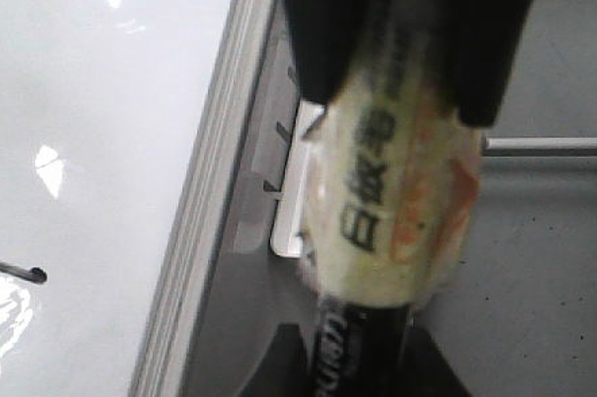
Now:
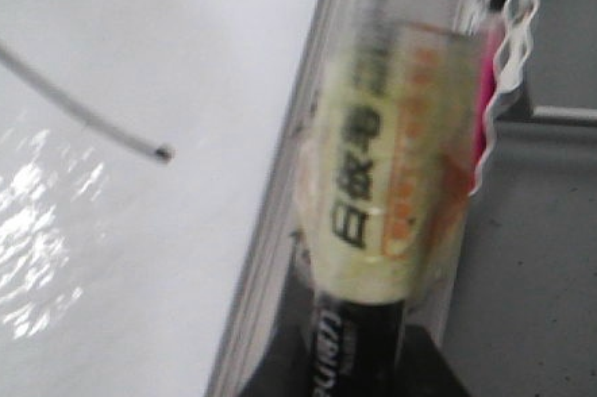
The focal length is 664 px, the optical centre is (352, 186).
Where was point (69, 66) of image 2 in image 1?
out of view
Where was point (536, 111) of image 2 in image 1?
[491, 144]
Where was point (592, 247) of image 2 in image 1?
[557, 275]
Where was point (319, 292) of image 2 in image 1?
moved
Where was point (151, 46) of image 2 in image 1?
[17, 164]
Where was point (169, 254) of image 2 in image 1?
[45, 386]
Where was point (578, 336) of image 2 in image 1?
[551, 368]
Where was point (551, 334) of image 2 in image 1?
[524, 367]
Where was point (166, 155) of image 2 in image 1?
[38, 278]
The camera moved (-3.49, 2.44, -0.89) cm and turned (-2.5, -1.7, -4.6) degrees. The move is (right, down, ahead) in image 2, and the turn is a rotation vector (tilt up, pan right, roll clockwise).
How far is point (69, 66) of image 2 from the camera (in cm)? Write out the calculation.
In image 1: out of view, so can't triangulate
Depth by eye: about 22.9 cm
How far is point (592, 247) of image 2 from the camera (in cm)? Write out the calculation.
In image 1: (557, 275)
Lens distortion: small
With the camera's turn undone = (557, 275) rotated by (2.5, 1.7, 4.6) degrees = (571, 263)
Shift in x = 571 - 592 = -21 px
Pixels from centre = 571 - 352 = 219 px
Depth = (focal length * move right - pixels from centre * move ahead) / shift = (664 * (-3.49) - 219 * (-0.89)) / (-21) = (-2317.36 - (-194.91)) / (-21) = -2122.45 / (-21) = 101.1 cm
